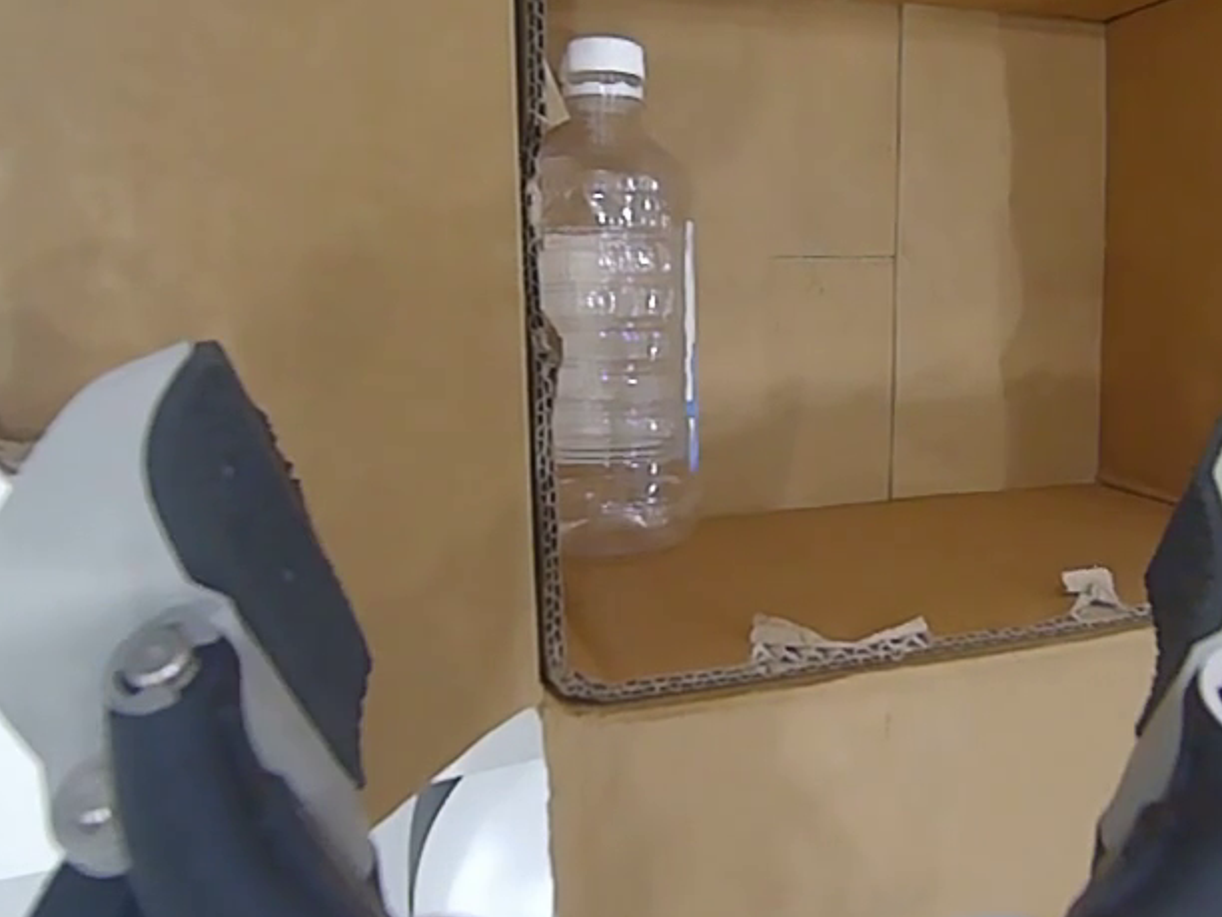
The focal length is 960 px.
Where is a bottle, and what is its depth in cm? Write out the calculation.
Position in the image: (611, 194)
Edges: (612, 36), (623, 551)
Size in the image = √((623 - 612)² + (551 - 36)²) = 515 px
True size ≈ 18.4 cm
Distance from the camera = focal length × true size / size in the image = 960 × 18.4 / 515 = 34.3 cm
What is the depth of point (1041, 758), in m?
0.27
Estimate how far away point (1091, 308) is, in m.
0.47
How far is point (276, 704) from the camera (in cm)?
8.2
